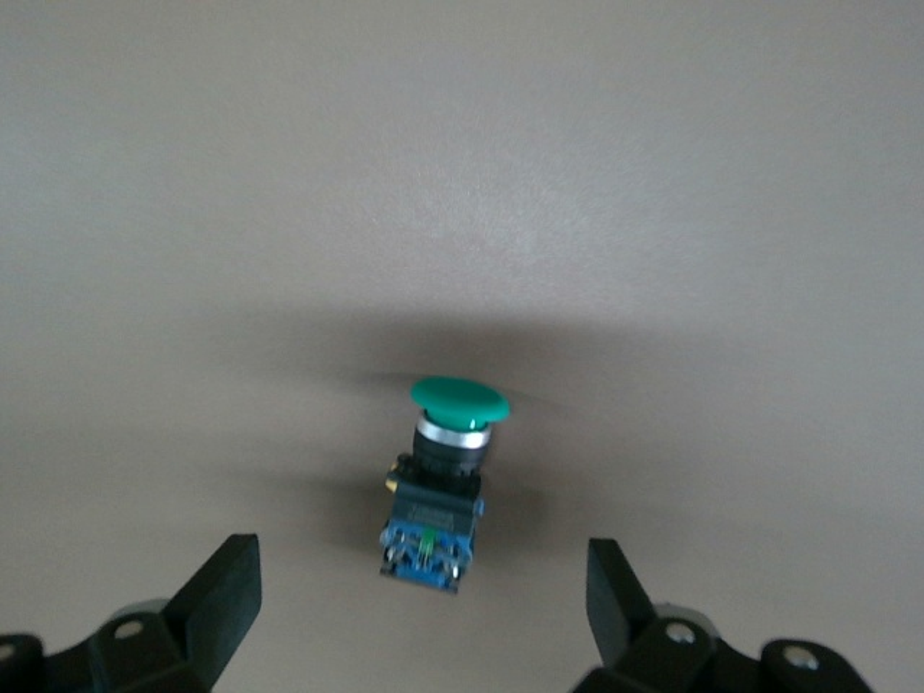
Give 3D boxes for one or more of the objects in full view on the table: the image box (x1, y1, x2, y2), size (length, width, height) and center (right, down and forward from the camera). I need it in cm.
1. green push button switch: [410, 377, 510, 432], [3.6, 1.6, 3.0], [0.0, 2.2, 22.1] cm

